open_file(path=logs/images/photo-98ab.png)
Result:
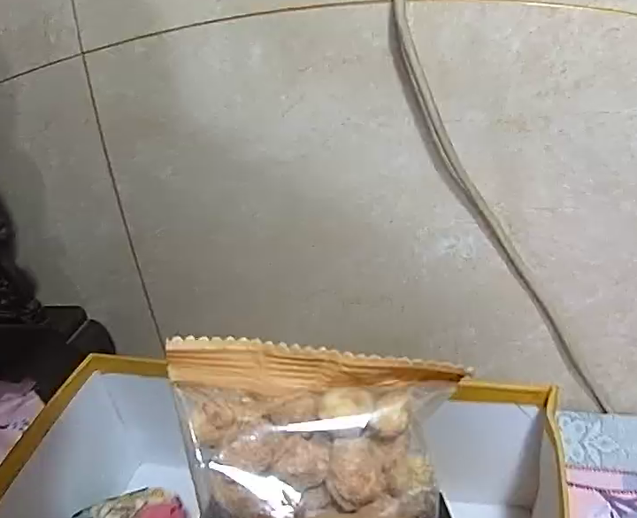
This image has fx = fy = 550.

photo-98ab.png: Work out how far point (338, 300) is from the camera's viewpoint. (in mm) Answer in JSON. {"result_mm": 447}
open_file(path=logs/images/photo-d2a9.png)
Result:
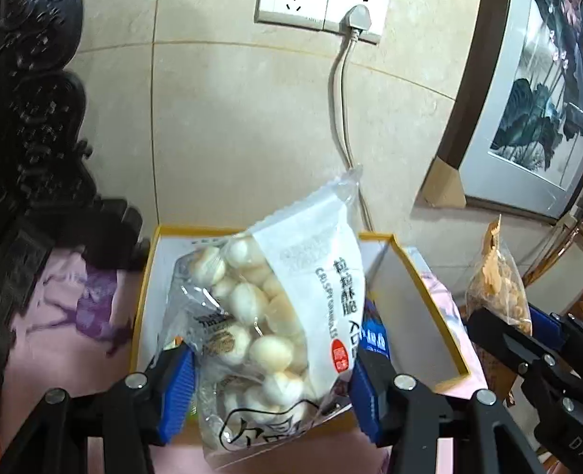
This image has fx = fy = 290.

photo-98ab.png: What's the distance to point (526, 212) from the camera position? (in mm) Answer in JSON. {"result_mm": 370}
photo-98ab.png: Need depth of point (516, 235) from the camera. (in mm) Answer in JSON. {"result_mm": 381}
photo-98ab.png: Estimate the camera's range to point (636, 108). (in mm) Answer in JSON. {"result_mm": 312}
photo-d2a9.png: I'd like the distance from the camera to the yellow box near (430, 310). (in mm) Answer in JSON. {"result_mm": 315}
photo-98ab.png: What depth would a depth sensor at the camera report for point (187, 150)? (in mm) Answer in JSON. {"result_mm": 417}
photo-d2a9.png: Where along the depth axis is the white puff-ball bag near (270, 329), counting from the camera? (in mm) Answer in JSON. {"result_mm": 86}
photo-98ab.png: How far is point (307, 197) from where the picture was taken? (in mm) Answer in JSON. {"result_mm": 411}
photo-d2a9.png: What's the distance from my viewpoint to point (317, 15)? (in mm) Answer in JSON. {"result_mm": 296}
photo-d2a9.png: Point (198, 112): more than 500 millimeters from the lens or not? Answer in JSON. {"result": false}
